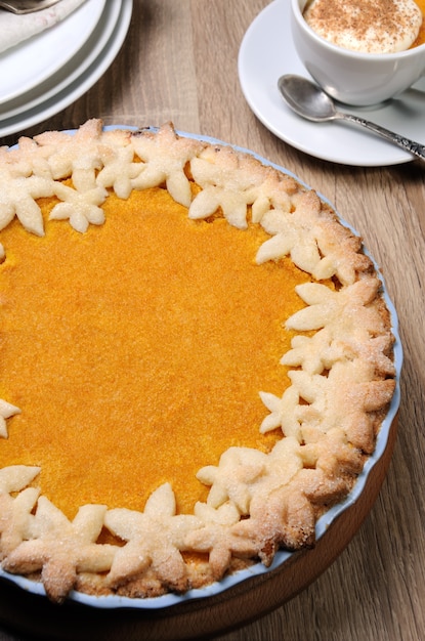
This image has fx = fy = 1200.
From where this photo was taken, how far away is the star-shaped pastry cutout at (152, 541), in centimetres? 58.7
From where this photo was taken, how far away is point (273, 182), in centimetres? 68.9
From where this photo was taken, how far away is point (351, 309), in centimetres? 65.2
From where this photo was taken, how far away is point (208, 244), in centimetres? 68.1
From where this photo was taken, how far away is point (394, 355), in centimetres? 65.3
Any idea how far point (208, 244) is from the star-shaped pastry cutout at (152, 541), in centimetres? 18.0
